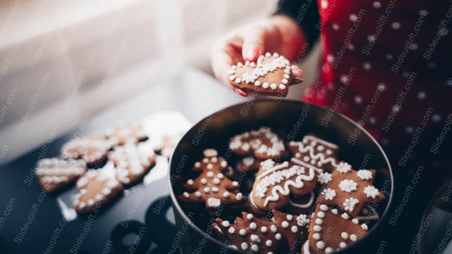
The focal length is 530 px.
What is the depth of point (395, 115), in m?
0.676
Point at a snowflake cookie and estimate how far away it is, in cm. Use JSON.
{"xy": [349, 189], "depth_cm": 53.6}
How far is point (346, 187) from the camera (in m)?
0.537
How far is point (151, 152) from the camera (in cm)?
63.1
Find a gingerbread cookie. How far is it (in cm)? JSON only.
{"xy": [263, 75], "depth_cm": 54.5}
